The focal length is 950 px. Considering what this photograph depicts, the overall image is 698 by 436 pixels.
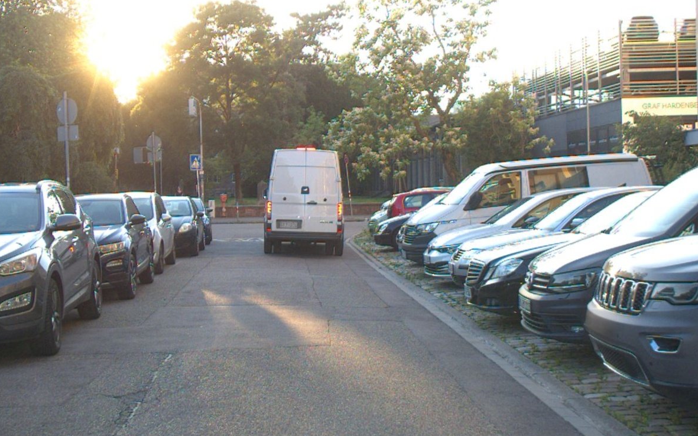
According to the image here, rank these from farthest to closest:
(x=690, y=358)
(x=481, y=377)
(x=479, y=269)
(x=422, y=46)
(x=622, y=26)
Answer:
(x=622, y=26) > (x=422, y=46) > (x=479, y=269) > (x=481, y=377) > (x=690, y=358)

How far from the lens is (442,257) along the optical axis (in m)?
15.7

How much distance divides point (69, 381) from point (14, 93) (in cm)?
2377

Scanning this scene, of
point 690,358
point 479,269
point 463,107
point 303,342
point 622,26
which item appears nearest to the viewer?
point 690,358

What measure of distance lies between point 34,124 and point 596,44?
3581 cm

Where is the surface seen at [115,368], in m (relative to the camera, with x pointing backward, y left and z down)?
(-8.35, 2.05, 1.27)

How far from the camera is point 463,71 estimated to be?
48.0 m

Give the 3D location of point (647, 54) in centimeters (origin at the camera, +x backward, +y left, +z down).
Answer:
(-5662, -1753, -916)

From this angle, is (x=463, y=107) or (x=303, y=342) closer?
(x=303, y=342)

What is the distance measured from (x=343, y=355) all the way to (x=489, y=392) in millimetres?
1863

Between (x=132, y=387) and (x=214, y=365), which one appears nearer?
(x=132, y=387)

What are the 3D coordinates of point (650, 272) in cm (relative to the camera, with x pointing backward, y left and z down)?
(-628, -195, 34)

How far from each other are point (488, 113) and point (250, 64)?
20.4m

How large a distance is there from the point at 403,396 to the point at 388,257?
16243 mm

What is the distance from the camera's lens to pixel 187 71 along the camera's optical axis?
219 ft

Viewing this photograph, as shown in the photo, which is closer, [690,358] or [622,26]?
[690,358]

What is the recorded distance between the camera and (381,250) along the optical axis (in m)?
25.8

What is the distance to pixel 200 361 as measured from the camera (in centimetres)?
860

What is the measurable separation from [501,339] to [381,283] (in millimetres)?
6440

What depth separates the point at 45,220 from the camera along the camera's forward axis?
9.86 m

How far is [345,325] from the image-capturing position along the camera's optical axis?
36.8ft

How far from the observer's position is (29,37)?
49.8m

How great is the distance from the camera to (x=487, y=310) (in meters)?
12.4
